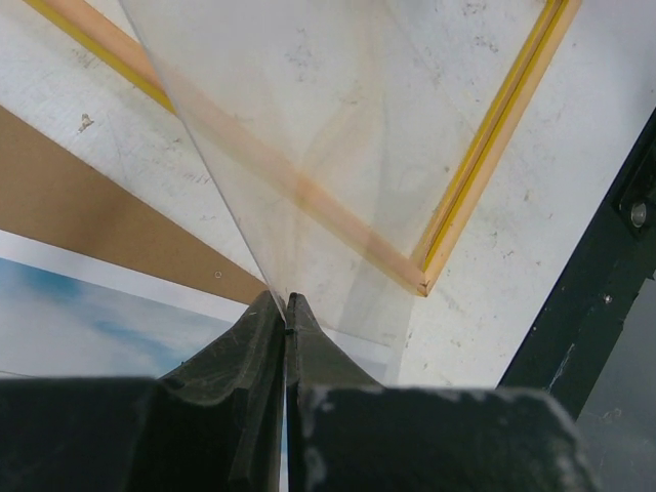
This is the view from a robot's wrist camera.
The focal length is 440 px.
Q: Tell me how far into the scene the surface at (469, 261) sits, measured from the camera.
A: 41.5 centimetres
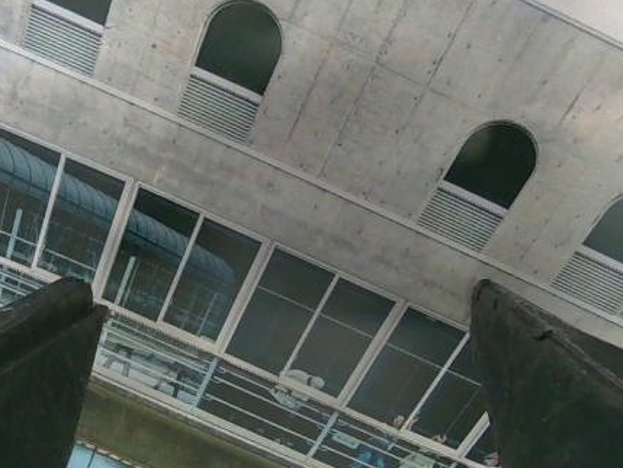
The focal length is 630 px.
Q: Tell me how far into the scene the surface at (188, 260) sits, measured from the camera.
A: 16.2 centimetres
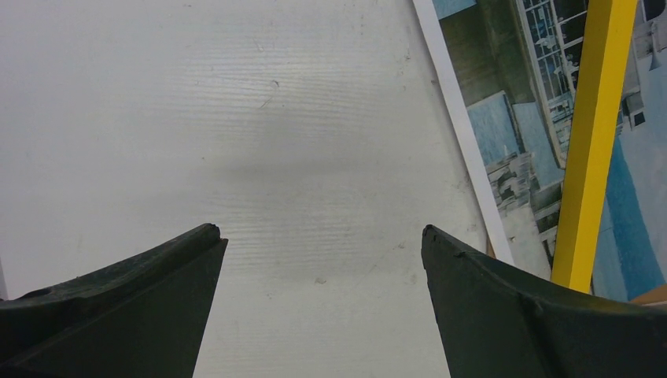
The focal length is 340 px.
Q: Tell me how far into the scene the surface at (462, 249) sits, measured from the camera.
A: 10.9 centimetres
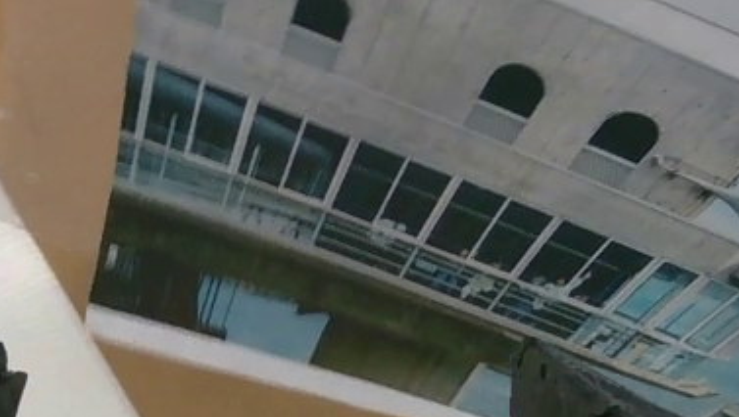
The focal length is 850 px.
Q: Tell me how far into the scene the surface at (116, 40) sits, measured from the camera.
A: 35.9 centimetres
